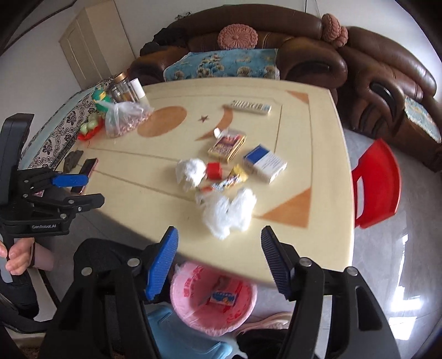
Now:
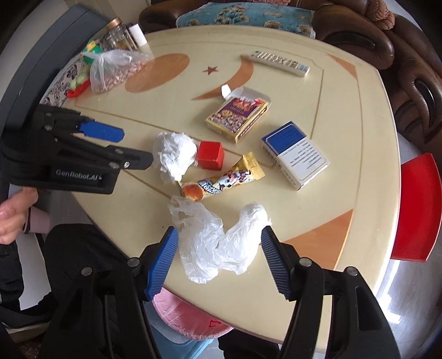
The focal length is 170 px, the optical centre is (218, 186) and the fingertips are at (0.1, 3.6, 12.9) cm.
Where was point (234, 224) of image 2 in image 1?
[235, 197]
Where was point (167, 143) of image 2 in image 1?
[188, 164]
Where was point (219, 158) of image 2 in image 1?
[219, 171]
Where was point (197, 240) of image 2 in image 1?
[215, 208]
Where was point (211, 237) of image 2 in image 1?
[223, 205]
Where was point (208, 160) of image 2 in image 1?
[213, 173]
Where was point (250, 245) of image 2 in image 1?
[245, 209]
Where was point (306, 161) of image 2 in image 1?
[271, 165]
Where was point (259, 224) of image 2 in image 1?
[248, 196]
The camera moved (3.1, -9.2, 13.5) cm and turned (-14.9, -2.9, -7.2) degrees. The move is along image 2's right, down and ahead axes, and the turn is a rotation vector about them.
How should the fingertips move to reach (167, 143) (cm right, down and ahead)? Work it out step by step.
Match in image 1: (188, 164)
Lens distortion: small
Without the rotation = (188, 164) rotated by (14.9, 2.9, 7.2) degrees = (201, 113)
Disparity in x = 201 - 167 = 34 px
Pixels from centre = 201 - 218 = -17 px
Depth = (focal length · move right - pixels from centre · move ahead) / disparity = (170 · 3.1 - (-17) · 13.5) / 34 = (527 - (-229.5)) / 34 = 756.5 / 34 = 22.2 cm
Right of the camera ≈ -7.1 cm
Down from the camera ≈ -5.9 cm
From the fingertips = (right, down, depth) - fingertips = (-7.1, -5.9, 22.2) - (0.1, 3.6, 12.9) = (-7.2, -9.5, 9.3) cm
Is that point where the fingertips would close? no
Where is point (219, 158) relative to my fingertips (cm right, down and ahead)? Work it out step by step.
Match in image 1: (219, 171)
Lens distortion: small
Without the rotation = (219, 171) rotated by (14.9, 2.9, 7.2) degrees = (233, 125)
Disparity in y = 125 - 158 = -33 px
Pixels from centre = 125 - 186 = -61 px
Depth = (focal length · move down - pixels from centre · move ahead) / disparity = (170 · (-9.2) - (-61) · 13.5) / (-33) = (-1564 - (-823.5)) / (-33) = -740.5 / (-33) = 22.4 cm
Right of the camera ≈ 0.0 cm
Down from the camera ≈ -3.6 cm
From the fingertips = (right, down, depth) - fingertips = (0.0, -3.6, 22.4) - (0.1, 3.6, 12.9) = (-0.1, -7.2, 9.5) cm
Is that point where the fingertips would close? no
